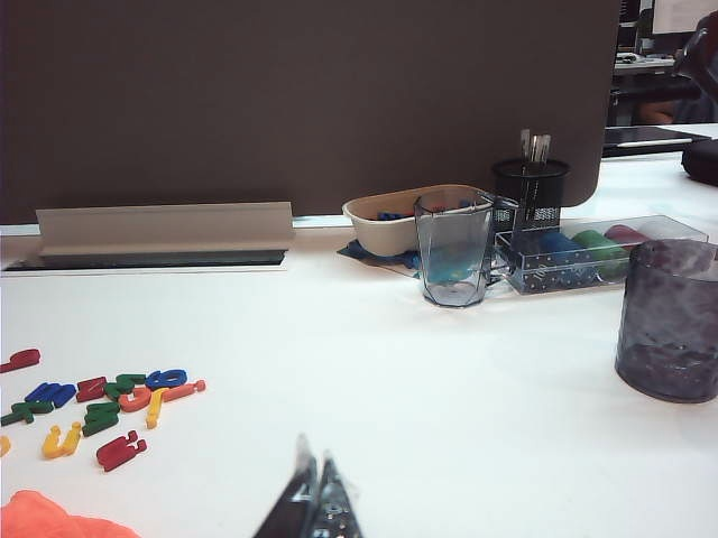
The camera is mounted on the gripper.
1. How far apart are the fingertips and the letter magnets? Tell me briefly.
About 351 mm.
